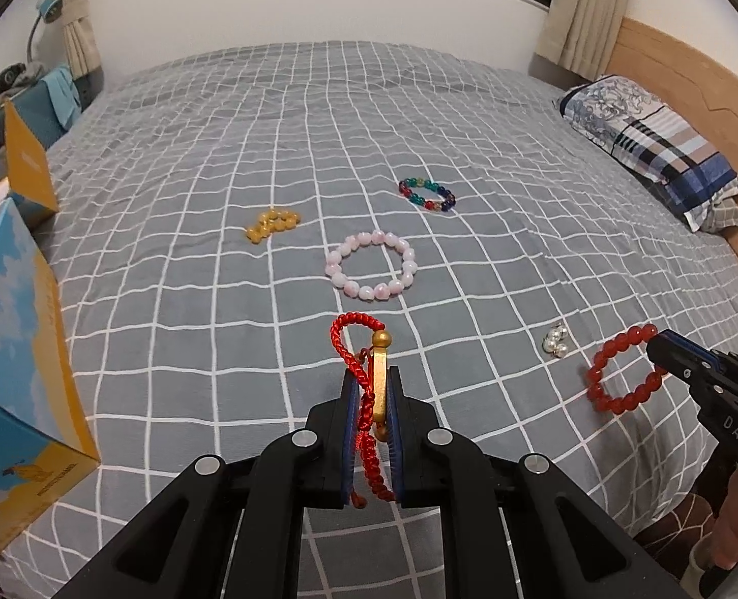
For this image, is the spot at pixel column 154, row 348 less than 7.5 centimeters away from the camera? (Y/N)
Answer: N
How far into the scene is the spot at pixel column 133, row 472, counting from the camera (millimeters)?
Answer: ~131 millimeters
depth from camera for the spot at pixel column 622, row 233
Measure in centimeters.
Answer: ~36 centimeters
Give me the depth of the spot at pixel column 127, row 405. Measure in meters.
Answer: ~0.16 meters
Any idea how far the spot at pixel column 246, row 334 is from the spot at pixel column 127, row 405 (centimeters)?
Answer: ~11 centimeters
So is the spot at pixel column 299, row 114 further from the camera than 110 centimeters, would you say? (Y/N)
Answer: N
